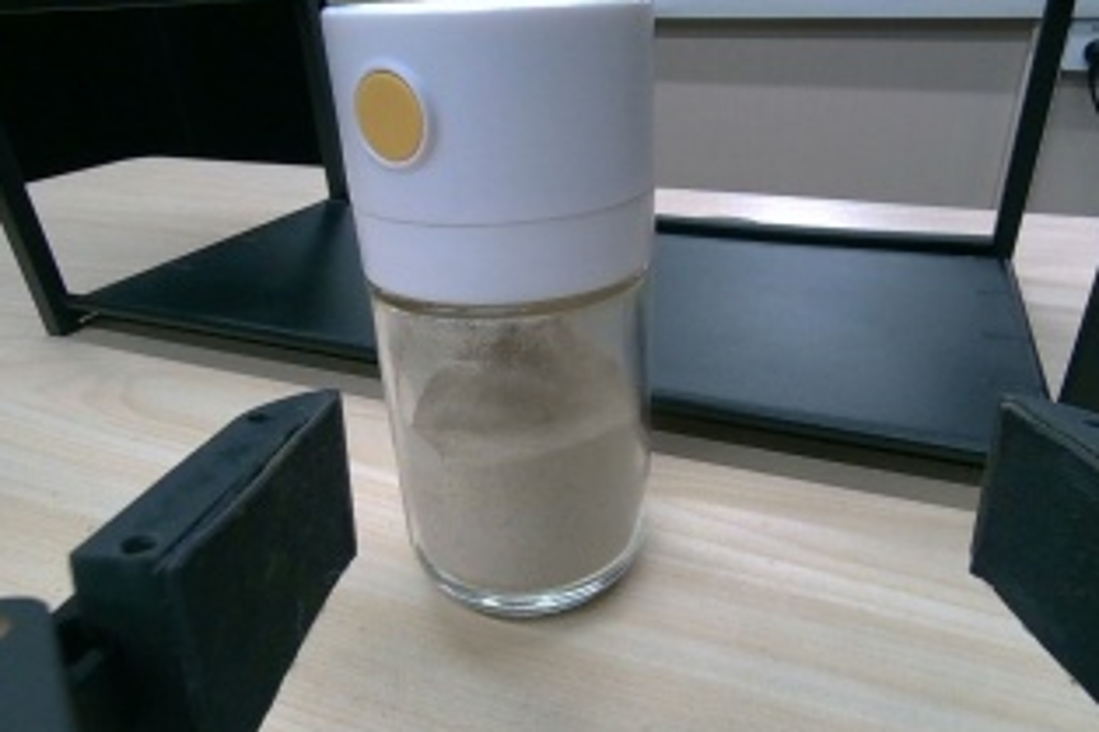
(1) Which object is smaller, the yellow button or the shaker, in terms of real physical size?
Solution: The yellow button.
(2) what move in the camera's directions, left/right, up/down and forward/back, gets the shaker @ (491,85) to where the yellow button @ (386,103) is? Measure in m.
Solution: Left 0.016 m, down 0.001 m, forward 0.003 m.
